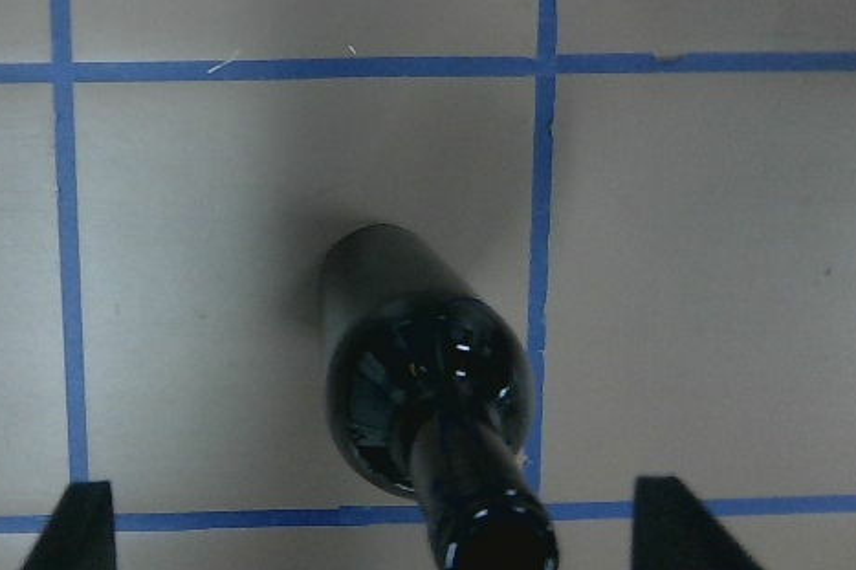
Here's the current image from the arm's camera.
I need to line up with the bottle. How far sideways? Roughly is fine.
Something like 1 in right.
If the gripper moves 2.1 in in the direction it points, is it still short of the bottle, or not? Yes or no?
yes
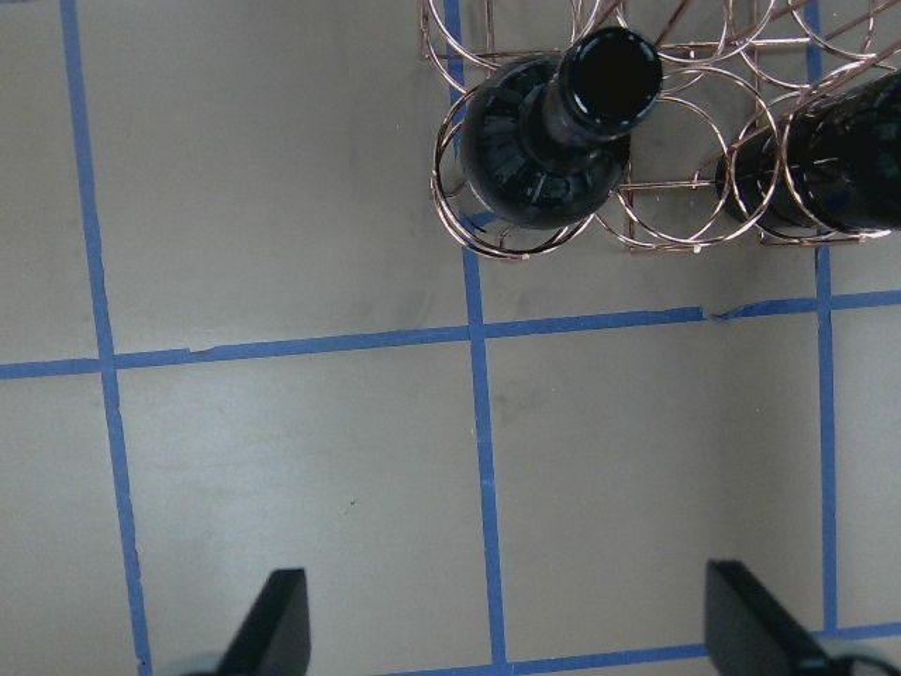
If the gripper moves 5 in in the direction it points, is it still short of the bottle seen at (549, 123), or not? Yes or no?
no
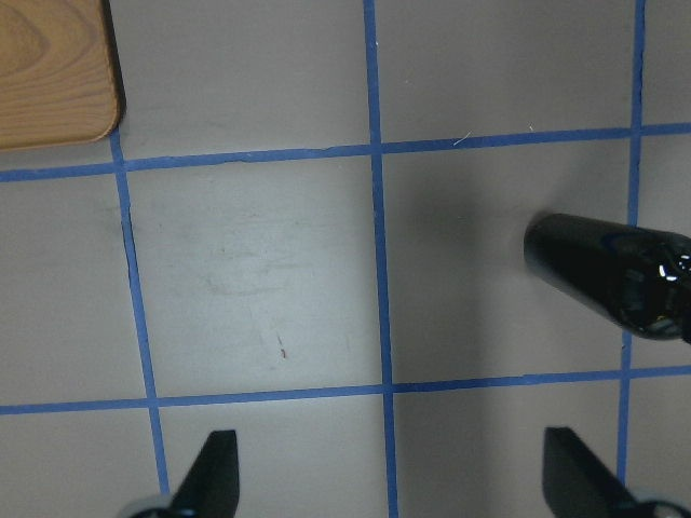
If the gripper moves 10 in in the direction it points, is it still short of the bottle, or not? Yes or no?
no
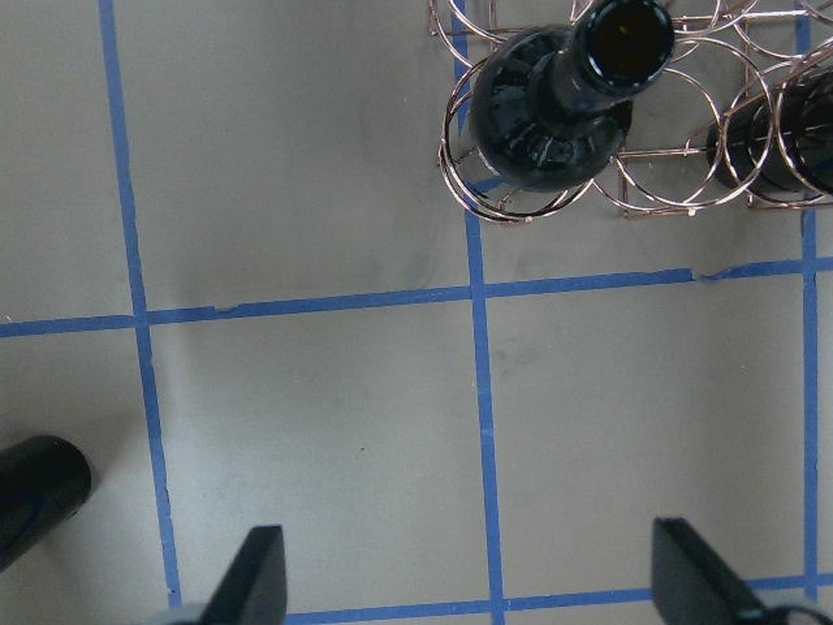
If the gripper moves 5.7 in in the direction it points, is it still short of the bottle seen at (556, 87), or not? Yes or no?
no
